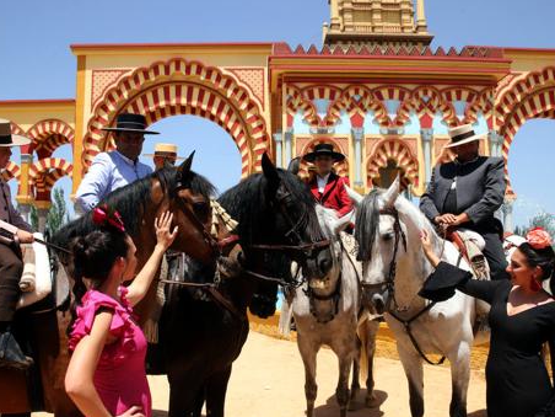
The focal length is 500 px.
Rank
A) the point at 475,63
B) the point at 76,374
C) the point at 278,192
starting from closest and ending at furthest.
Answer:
1. the point at 76,374
2. the point at 278,192
3. the point at 475,63

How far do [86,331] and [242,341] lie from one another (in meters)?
1.99

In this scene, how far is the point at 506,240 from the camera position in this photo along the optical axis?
4639mm

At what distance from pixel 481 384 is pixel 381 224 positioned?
375 cm

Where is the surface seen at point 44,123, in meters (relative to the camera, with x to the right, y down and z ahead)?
(-7.84, -2.85, 17.06)

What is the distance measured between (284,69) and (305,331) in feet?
38.3

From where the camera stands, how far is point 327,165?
534 cm

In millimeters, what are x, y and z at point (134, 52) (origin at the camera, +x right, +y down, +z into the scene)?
(-4423, -4812, 15742)

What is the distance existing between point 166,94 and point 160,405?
39.5 feet

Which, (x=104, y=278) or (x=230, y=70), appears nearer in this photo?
(x=104, y=278)

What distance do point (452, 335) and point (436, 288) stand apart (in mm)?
979

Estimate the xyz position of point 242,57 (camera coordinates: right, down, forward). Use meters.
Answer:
(-1.11, -4.76, 16.08)

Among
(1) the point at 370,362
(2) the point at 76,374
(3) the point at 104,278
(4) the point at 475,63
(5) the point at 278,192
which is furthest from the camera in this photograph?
(4) the point at 475,63

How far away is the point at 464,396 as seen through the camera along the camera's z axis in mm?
3730

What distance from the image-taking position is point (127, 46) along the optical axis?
51.3 feet

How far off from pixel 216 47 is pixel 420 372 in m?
13.8

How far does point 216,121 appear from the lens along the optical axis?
53.3 ft

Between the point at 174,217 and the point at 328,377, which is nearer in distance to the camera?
the point at 174,217

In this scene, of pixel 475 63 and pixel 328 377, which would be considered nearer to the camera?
pixel 328 377

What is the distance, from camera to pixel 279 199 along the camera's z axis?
3.45 m

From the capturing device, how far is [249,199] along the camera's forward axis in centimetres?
351

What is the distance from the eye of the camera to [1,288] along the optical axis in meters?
2.52

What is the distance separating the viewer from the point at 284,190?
3.46m
